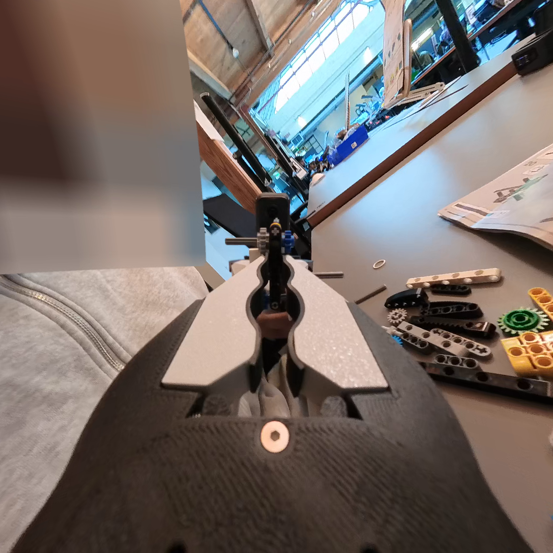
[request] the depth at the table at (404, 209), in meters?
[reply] 0.390 m.
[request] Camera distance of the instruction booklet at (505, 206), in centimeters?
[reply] 21.6 cm.
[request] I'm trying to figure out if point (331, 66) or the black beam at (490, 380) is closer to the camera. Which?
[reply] The black beam at (490, 380).
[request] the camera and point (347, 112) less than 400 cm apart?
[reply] Yes.
